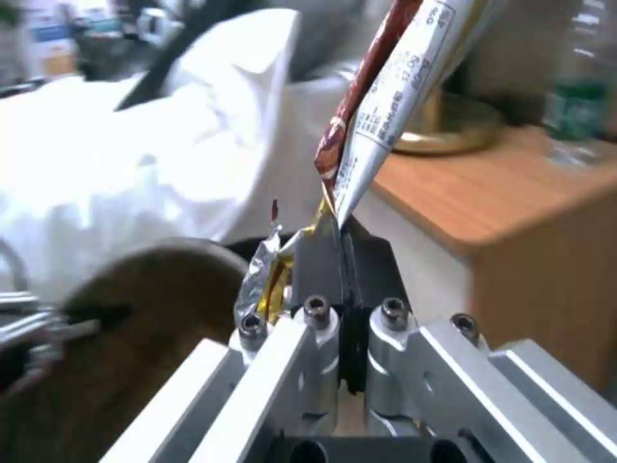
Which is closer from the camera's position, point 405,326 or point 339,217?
point 405,326

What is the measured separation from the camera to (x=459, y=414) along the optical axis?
69mm

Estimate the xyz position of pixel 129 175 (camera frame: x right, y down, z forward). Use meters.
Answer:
(-0.289, -0.066, 0.499)

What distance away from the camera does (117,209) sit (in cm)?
49.7

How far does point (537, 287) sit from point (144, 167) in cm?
56.9

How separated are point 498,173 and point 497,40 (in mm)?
327

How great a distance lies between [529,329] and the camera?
387 mm

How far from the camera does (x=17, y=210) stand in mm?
464

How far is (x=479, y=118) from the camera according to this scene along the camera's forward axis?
511 mm

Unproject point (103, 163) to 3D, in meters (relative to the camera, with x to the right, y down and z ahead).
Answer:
(-0.327, -0.079, 0.493)

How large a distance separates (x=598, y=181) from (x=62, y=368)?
59.7cm

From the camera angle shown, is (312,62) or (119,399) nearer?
(119,399)

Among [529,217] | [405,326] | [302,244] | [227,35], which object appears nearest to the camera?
[405,326]

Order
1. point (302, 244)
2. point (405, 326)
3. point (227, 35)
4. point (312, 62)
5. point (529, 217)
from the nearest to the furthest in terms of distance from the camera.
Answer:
point (405, 326) → point (302, 244) → point (529, 217) → point (227, 35) → point (312, 62)

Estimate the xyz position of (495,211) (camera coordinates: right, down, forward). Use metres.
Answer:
(0.206, -0.015, 0.341)

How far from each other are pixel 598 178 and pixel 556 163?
5.2 cm

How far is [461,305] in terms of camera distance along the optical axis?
339 millimetres

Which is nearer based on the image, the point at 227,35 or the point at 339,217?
the point at 339,217

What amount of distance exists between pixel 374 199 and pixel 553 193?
0.215 metres

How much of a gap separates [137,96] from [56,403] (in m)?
0.418

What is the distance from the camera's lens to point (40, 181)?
0.471m

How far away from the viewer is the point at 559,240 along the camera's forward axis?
355mm

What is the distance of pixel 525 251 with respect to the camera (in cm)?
33.8
